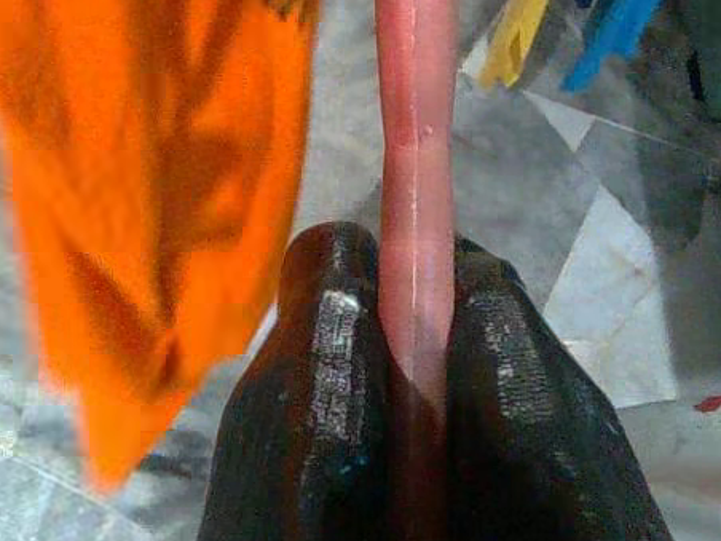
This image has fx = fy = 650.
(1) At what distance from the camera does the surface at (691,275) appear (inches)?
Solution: ~40.2 inches
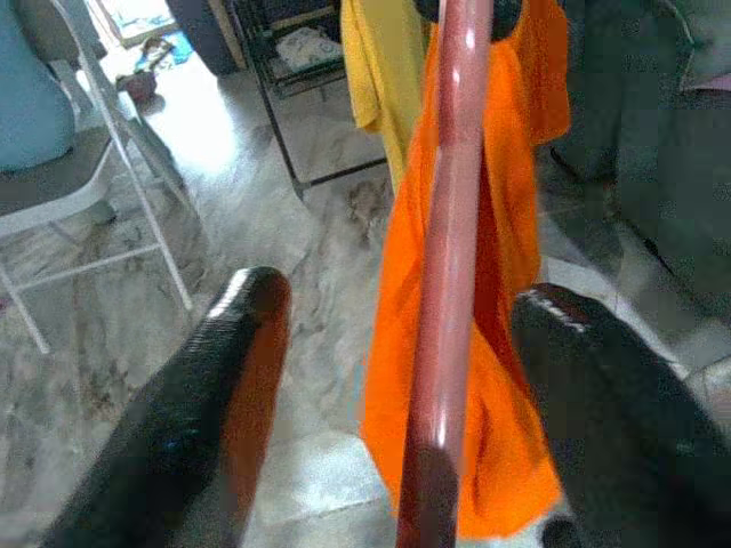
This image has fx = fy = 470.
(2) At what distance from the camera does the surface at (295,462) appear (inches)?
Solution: ~35.4 inches
